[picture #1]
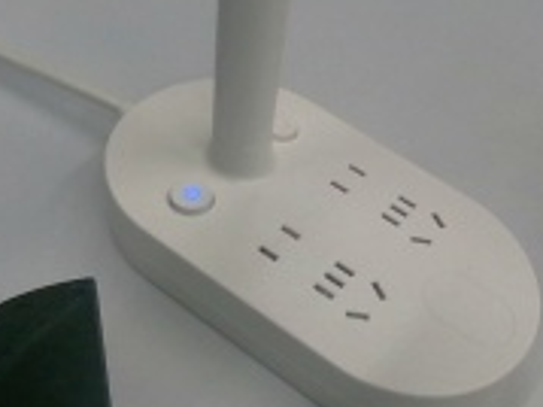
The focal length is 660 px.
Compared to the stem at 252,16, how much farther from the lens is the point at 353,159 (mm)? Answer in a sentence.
The point at 353,159 is farther from the camera than the stem at 252,16 by 64 mm.
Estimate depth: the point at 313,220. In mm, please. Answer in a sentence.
The z-distance from the camera to the point at 313,220 is 245 mm.
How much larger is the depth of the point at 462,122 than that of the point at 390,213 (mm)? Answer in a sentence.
The extra depth of the point at 462,122 over the point at 390,213 is 91 mm.
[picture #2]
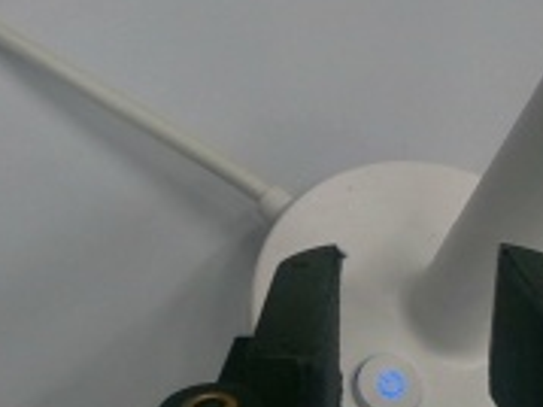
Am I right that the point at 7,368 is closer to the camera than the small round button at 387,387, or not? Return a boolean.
false
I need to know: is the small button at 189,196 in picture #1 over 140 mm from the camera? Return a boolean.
true
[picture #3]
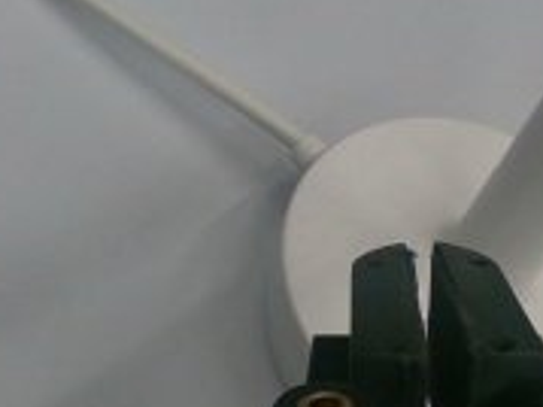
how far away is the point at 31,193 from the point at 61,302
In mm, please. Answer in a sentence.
The estimated distance from the point at 31,193 to the point at 61,302 is 35 mm.
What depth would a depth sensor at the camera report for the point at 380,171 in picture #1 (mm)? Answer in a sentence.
The point at 380,171 in picture #1 has a depth from the camera of 266 mm.
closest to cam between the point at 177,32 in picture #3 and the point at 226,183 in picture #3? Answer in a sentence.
The nearer to the camera, of the point at 177,32 in picture #3 and the point at 226,183 in picture #3, is the point at 226,183 in picture #3.
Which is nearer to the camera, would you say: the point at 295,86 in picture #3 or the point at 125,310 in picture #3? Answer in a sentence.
Of the point at 125,310 in picture #3 and the point at 295,86 in picture #3, the one nearer the lens is the point at 125,310 in picture #3.
